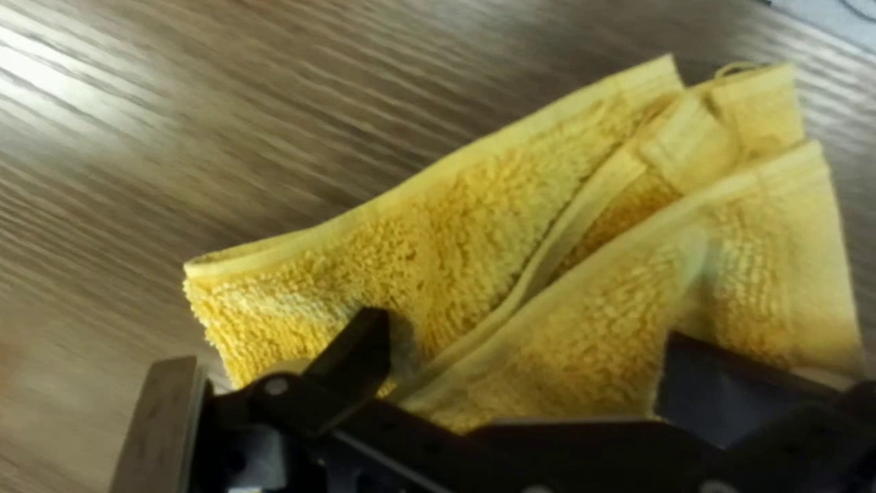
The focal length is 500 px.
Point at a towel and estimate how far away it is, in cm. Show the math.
Location: (627, 221)
Endpoints: (201, 321), (835, 202)
Size in pixels = sqrt((835 - 201)^2 + (321 - 202)^2) = 645 px
Physical size ≈ 17.5 cm
Distance = focal length * physical size / size in pixels = 500 * 17.5 / 645 = 13.6 cm
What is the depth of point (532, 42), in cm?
13.8
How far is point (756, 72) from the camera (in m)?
0.123
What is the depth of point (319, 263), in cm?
14.4
